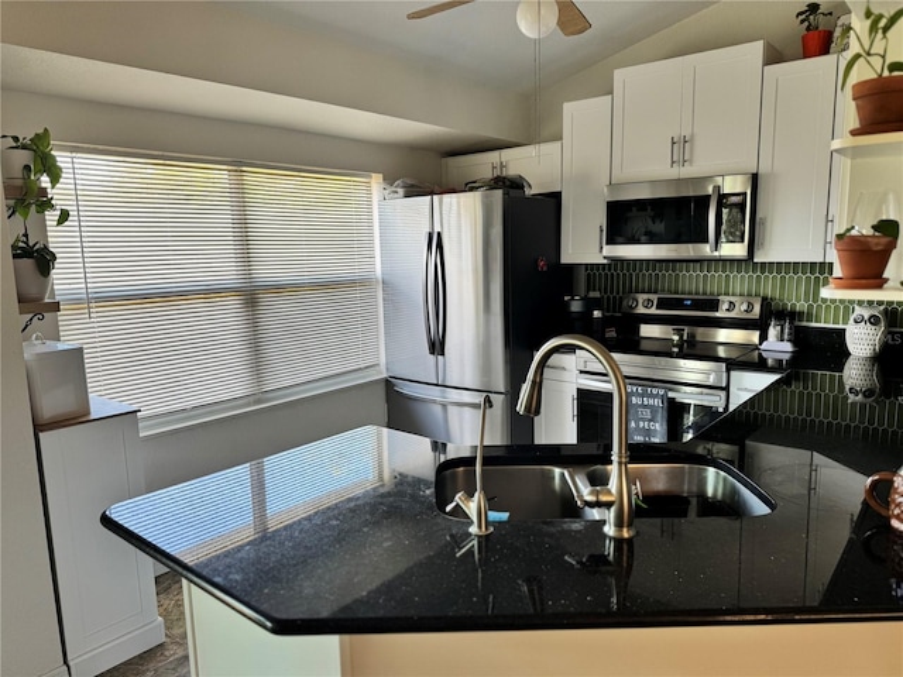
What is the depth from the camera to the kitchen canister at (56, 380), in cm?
224.8
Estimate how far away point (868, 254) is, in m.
1.588
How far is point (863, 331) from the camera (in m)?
3.051
